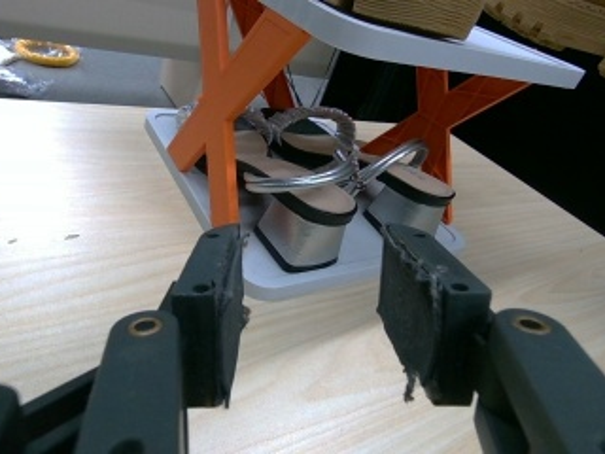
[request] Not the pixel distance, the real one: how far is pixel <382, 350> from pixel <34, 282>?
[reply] 21.4 centimetres
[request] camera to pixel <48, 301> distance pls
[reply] 21.6 centimetres
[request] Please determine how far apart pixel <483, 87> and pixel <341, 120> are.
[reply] 14.6 centimetres
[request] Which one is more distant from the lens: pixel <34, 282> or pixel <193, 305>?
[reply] pixel <34, 282>
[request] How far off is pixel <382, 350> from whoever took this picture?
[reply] 27.0 centimetres
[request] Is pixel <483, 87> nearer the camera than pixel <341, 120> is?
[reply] yes
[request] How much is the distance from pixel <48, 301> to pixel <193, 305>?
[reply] 18.8 centimetres
